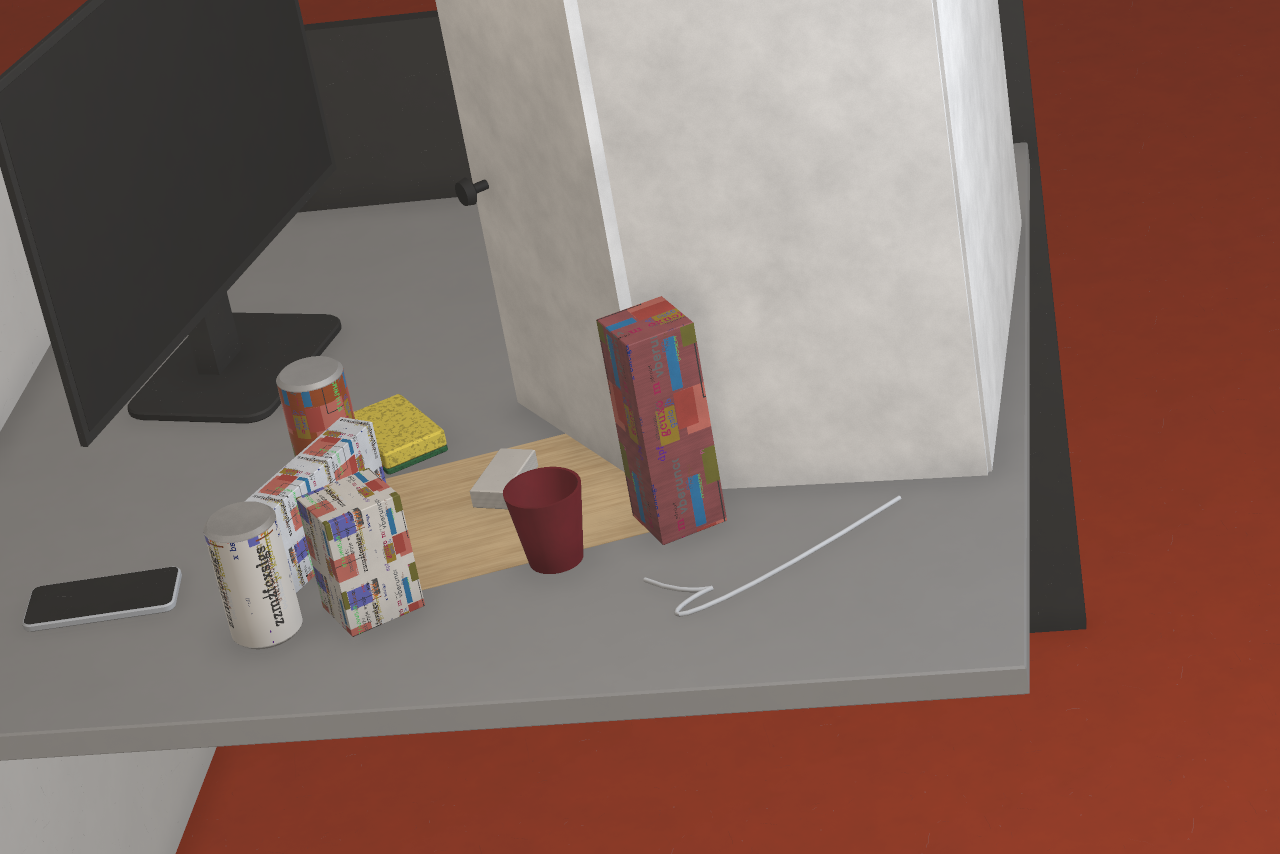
### What is the distance between the camera and the phone at 102,599?
1. 2.85 m 2. 1.33 m 3. 1.95 m
1. 2.85 m

### What distance separates the can at 253,574 from the camera?
1. 7.26 m 2. 4.43 m 3. 2.70 m 4. 1.65 m
3. 2.70 m

### Depth estimate for the block at 501,476, please.
1. 4.41 m 2. 1.91 m 3. 2.90 m
3. 2.90 m

